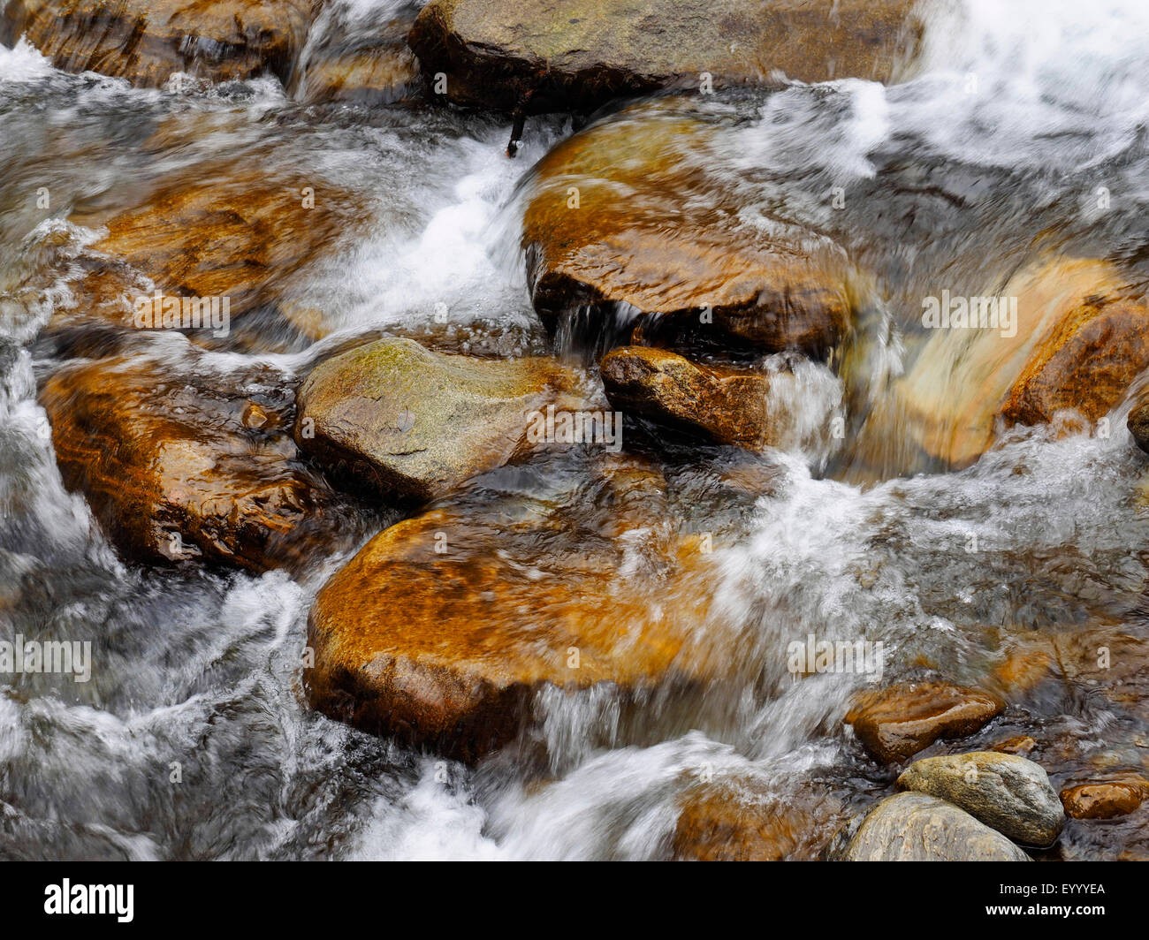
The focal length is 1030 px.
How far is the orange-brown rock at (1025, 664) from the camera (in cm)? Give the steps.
Endpoints: (999, 682), (1051, 643)
Physical size ≈ 31.4 cm
Size in pixels = √((1051 - 999)² + (682 - 643)²) = 65 px
Depth = focal length · physical size / size in pixels = 1030 · 31.4 / 65 = 497.6 cm
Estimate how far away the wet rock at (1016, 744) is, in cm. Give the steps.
Endpoints: (993, 744), (1034, 748)
Physical size ≈ 18.2 cm
Size in pixels = √((1034 - 993)² + (748 - 744)²) = 41 px
Depth = focal length · physical size / size in pixels = 1030 · 18.2 / 41 = 457.2 cm
